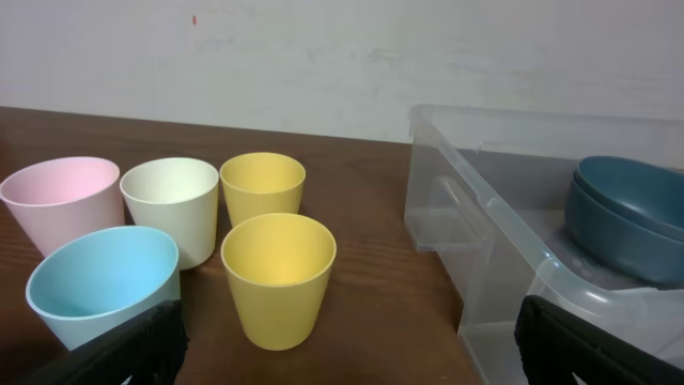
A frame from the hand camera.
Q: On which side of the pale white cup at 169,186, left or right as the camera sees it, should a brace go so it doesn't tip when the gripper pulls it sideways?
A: right
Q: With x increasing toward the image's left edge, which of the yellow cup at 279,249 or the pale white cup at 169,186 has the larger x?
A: the pale white cup
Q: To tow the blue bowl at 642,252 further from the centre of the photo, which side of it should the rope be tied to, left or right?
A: right
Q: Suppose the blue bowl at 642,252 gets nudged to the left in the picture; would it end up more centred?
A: yes
